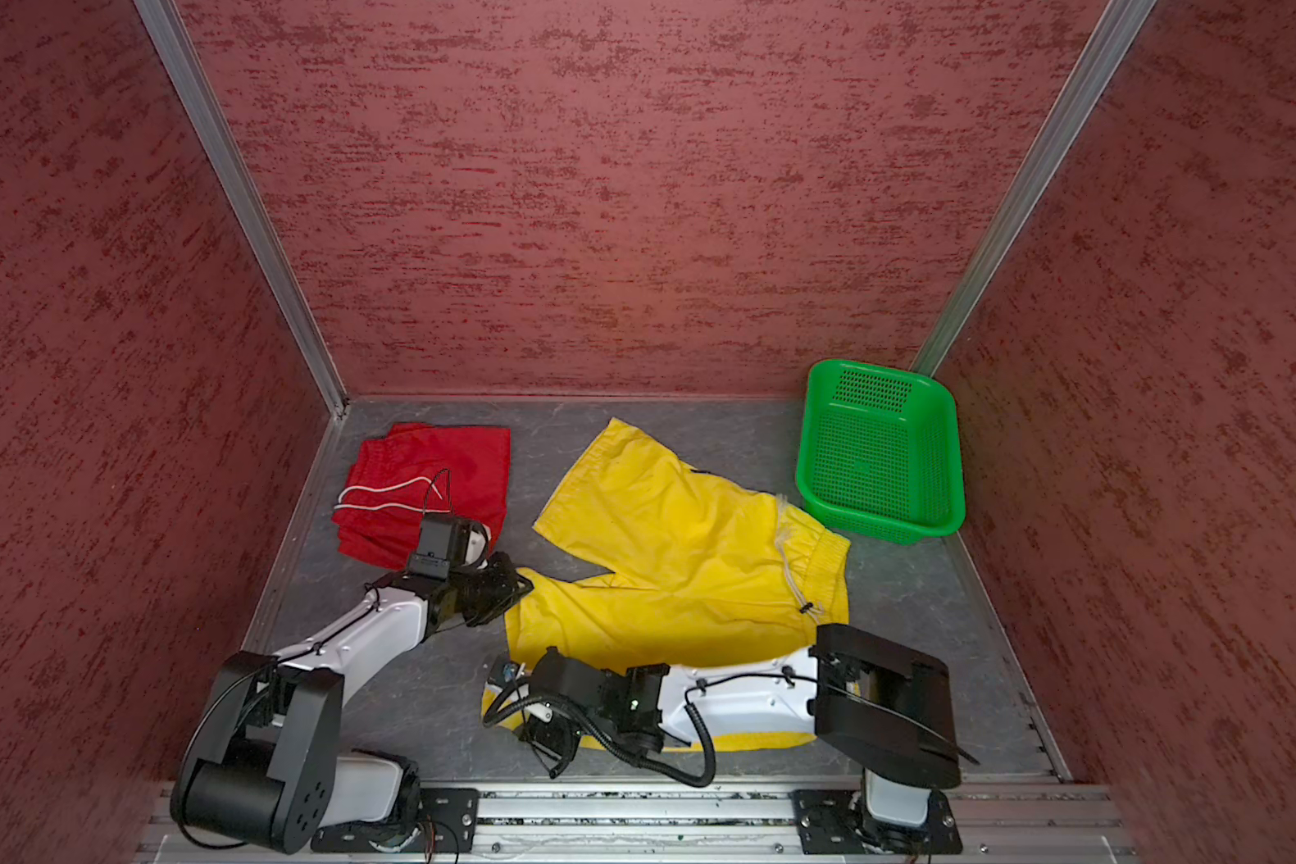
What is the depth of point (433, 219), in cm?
95.9
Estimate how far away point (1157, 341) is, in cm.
71.8
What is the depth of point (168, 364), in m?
0.784
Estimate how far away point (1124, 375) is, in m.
0.760
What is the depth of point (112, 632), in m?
0.688
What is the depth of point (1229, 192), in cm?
64.0
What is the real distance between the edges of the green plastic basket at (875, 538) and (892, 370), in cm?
38.0
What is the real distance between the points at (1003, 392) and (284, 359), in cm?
125.3
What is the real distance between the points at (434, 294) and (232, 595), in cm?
59.8
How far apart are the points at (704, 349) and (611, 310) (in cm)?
20.8
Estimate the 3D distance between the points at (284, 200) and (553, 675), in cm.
84.5
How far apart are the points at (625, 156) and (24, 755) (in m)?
1.003
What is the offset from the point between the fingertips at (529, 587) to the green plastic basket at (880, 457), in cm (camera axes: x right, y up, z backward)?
64.7, 19.8, -23.4
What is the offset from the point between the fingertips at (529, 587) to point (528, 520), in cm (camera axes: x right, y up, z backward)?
-1.6, 8.8, -12.8
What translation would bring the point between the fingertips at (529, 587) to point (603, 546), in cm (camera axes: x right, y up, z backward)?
11.5, 4.6, -11.0
